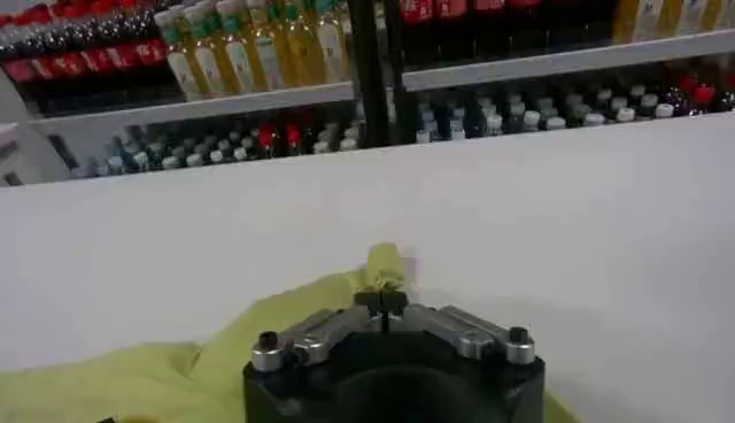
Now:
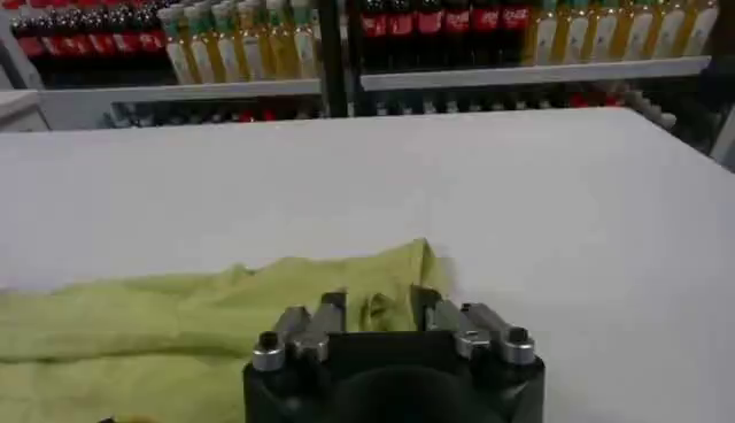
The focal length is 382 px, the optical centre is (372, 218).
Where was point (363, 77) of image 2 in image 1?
[405, 75]
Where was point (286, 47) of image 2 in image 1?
[308, 46]
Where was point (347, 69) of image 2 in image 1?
[386, 66]
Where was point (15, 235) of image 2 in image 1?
out of view
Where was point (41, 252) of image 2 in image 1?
out of view
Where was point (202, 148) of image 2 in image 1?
[186, 213]
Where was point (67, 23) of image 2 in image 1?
[55, 40]
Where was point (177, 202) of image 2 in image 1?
[123, 345]
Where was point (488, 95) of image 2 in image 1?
[563, 85]
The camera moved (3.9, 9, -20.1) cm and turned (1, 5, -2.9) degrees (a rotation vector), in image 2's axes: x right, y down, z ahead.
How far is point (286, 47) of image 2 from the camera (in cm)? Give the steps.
Same point in image 1: (308, 46)
Lens distortion: small
Without the rotation = (308, 46) rotated by (-1, -5, 2.9) degrees = (283, 47)
Disparity in x = 283 − 286 = -3 px, too small to triangulate
Depth ≈ 101.6 cm
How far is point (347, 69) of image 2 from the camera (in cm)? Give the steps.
Same point in image 1: (386, 66)
Lens distortion: small
Without the rotation = (386, 66) rotated by (-1, -5, 2.9) degrees = (360, 74)
Disparity in x = 360 − 347 = 13 px
Pixels from centre = 360 − 372 = -12 px
Depth = (focal length × move right − pixels from centre × move ahead) / disparity = (382 × 3.9 − (-12) × (-20.1)) / 13 = (1489.8 − 241.2) / 13 = 1248.6 / 13 = 96.0 cm
